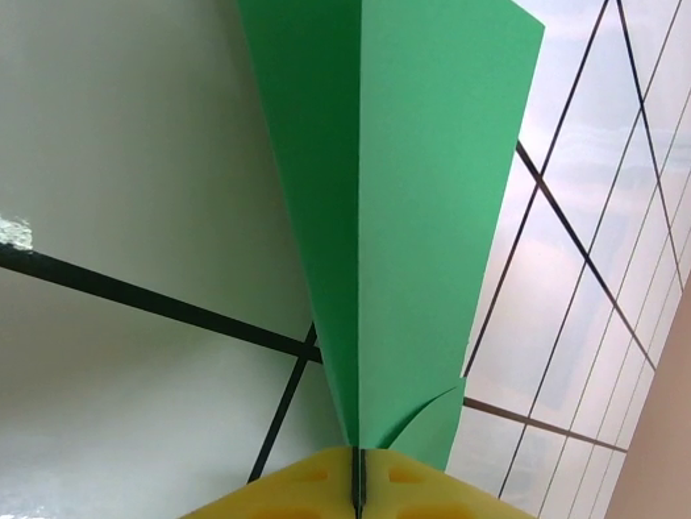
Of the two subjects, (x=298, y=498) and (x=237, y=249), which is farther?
(x=237, y=249)

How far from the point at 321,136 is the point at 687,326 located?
708mm

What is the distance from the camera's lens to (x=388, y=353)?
0.421ft

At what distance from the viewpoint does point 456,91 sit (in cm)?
12.7

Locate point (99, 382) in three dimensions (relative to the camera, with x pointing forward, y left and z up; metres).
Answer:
(0.097, 0.046, -0.023)

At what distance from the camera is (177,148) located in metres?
0.100

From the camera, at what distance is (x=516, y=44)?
0.141 meters

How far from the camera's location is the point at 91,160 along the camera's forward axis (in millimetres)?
88

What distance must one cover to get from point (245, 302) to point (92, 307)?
34 millimetres

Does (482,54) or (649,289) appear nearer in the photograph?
(482,54)

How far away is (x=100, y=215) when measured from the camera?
0.091 m

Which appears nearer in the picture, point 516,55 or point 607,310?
point 516,55

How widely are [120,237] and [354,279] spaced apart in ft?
0.153

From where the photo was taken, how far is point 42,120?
82 millimetres

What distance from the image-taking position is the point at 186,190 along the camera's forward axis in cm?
10.3

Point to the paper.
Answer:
(394,165)

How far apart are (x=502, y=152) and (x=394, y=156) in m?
0.047

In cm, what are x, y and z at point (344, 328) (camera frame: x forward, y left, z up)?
(11.2, 0.0, -1.5)
